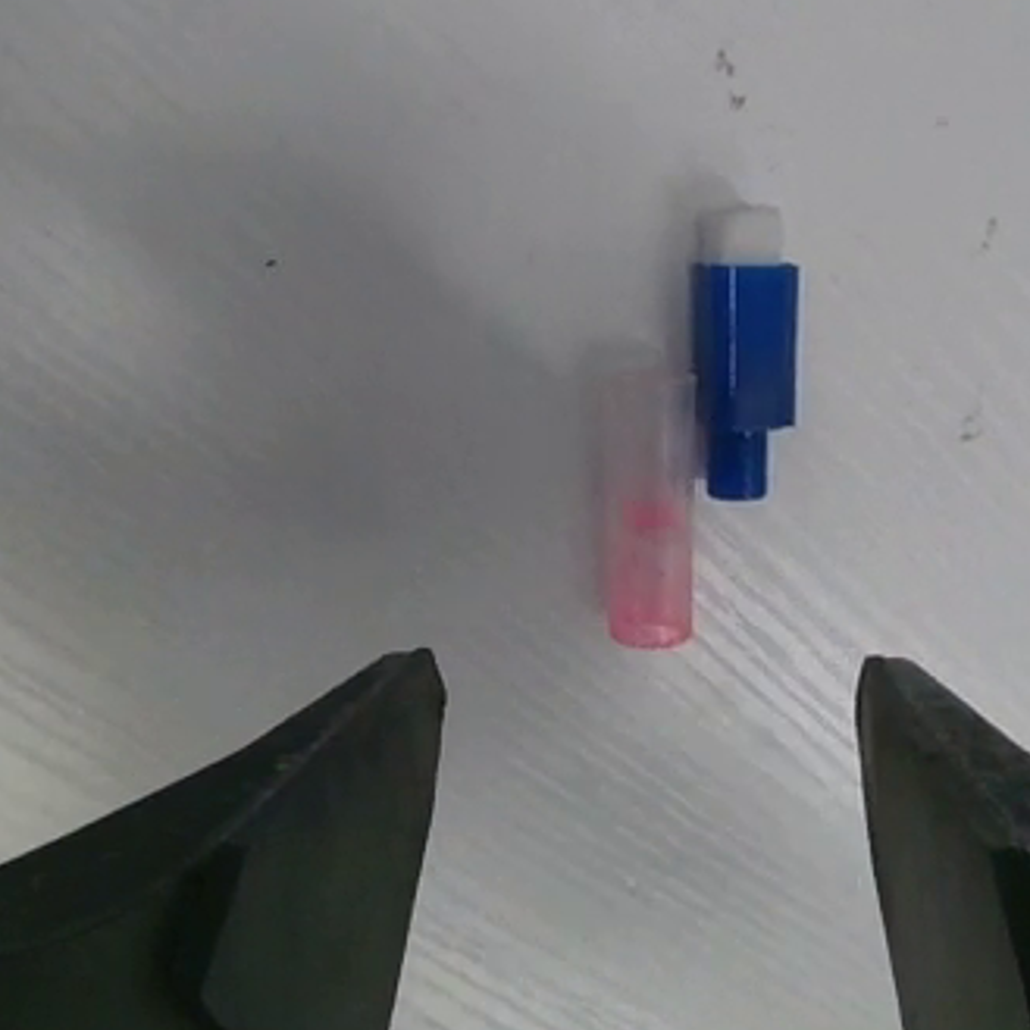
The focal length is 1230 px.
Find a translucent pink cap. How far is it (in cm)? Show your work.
Pixel: (646, 399)
Edge pixels: (646, 352), (652, 646)
Size in pixels = √((652 - 646)² + (646 - 352)²) = 294 px
Actual size ≈ 4.3 cm
Depth = focal length × actual size / size in pixels = 1230 × 4.3 / 294 = 18.0 cm
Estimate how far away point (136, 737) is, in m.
0.166
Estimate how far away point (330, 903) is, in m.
0.105
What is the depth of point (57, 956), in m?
0.062
